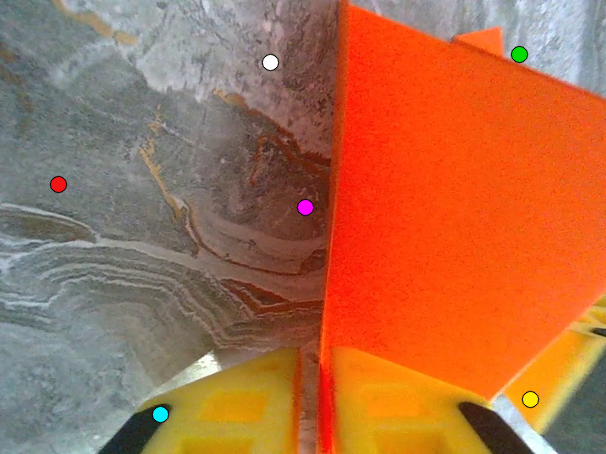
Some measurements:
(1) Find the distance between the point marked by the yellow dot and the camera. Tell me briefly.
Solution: Looks like 109 mm.
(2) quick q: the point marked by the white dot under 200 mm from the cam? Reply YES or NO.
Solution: YES
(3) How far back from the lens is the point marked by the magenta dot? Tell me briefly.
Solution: I'd estimate 100 mm.
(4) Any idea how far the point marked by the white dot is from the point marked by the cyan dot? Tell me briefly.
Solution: About 73 mm apart.
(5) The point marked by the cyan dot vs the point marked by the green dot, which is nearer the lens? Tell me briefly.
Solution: the point marked by the cyan dot
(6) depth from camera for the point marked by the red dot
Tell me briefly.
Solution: Maybe 65 mm.
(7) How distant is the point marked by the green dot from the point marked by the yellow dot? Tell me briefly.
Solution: About 123 mm apart.
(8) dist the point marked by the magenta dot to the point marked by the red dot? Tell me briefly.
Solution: Straight line: 56 mm.
